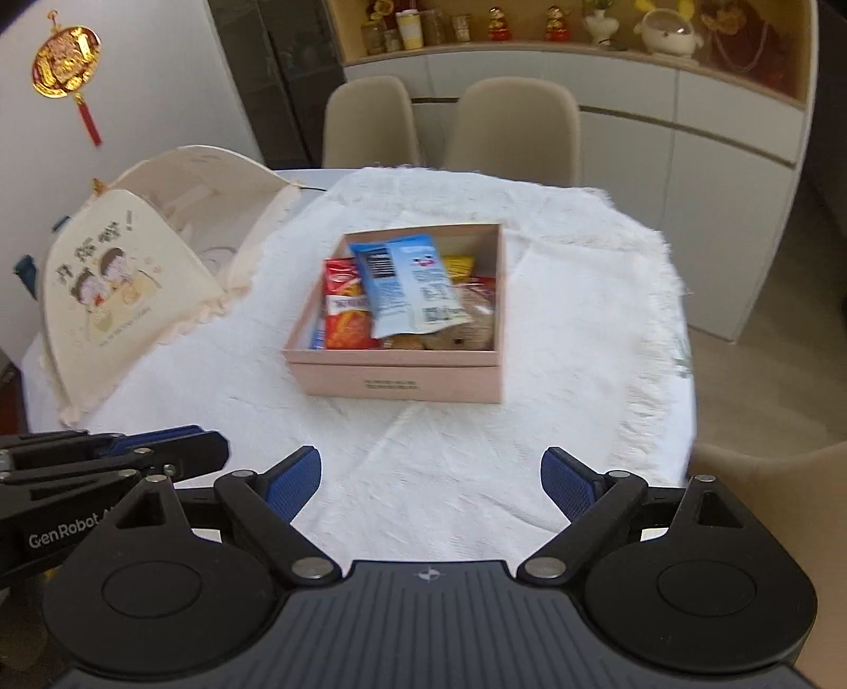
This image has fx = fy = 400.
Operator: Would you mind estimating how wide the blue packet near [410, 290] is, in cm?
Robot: roughly 8.4 cm
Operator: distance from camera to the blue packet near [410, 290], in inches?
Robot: I'd say 14.7 in.
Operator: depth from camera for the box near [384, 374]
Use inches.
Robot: 13.8 in.
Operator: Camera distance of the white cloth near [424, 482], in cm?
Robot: That's 32.0 cm.
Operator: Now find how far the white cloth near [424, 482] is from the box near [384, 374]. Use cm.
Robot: About 10.1 cm, straight-line.
